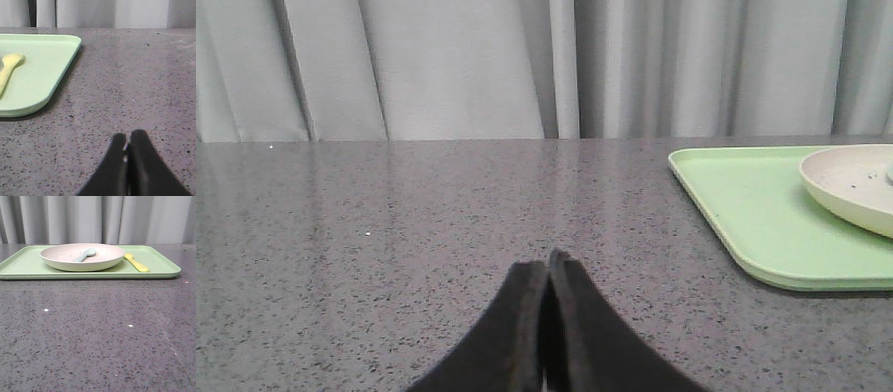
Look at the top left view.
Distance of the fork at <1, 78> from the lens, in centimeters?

Somewhere near 42.3 centimeters.

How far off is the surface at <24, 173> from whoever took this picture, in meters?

That's 0.270 meters.

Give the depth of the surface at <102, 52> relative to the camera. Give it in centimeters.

52.7 centimeters or so.

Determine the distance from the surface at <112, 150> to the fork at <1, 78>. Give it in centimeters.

~34.9 centimeters

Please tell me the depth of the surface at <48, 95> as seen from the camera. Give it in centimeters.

Approximately 35.7 centimeters.

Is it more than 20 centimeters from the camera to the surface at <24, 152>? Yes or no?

yes

